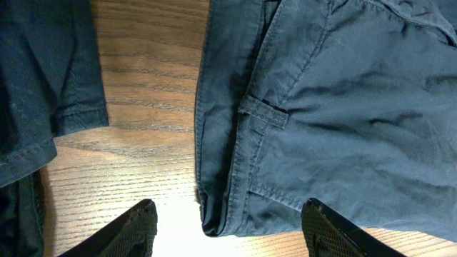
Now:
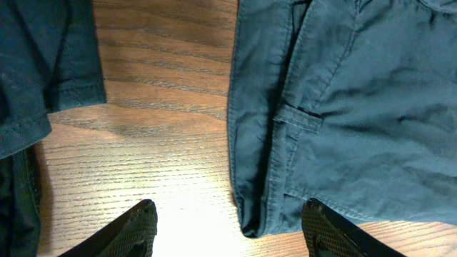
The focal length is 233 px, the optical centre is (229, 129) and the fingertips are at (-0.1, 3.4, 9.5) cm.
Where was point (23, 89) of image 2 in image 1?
[31, 117]
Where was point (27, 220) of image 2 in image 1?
[31, 242]
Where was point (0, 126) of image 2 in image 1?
[10, 153]
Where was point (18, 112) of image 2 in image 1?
[27, 139]
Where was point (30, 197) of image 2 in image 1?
[34, 218]
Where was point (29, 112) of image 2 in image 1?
[36, 138]
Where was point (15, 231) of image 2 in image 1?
[19, 253]
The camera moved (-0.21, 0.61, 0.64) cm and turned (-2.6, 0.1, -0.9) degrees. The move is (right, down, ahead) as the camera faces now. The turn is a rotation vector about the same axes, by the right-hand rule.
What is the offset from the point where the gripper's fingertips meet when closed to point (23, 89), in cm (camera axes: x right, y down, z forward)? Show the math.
In image 1: (31, 117)
Lens distortion: small, but the shift is too small to rely on once the turn is undone
Estimated depth ≈ 10.5 cm
Right of the camera ≈ -9.5 cm
Down from the camera ≈ -1.8 cm
Offset = (right, down, depth) − fingertips = (-9.5, -1.8, 10.5) − (-0.1, 3.4, 9.5) = (-9.4, -5.2, 1.0) cm
Between the fingers? no
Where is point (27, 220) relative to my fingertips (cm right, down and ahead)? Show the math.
In image 1: (31, 242)
Lens distortion: small
With the camera's turn undone = (31, 242) rotated by (2.6, -0.1, 0.9) degrees = (33, 226)
Disparity in x = 33 − 27 = 6 px, too small to triangulate
Estimated depth ≈ 13.0 cm
Right of the camera ≈ -11.5 cm
Down from the camera ≈ 5.2 cm
Offset = (right, down, depth) − fingertips = (-11.5, 5.2, 13.0) − (-0.1, 3.4, 9.5) = (-11.4, 1.8, 3.5) cm
Between the fingers? no
